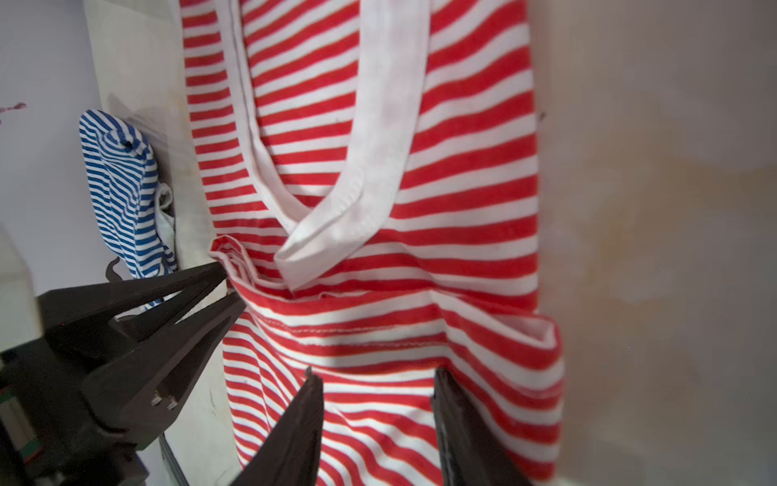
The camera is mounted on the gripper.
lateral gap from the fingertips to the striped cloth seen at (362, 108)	0.4 centimetres to the left
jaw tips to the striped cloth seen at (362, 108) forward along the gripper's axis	3.9 centimetres
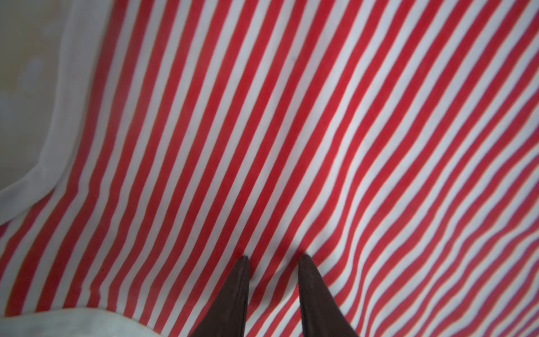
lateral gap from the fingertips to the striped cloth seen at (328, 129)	2.6 centimetres to the right
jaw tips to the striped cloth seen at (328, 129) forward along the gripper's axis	1.9 centimetres
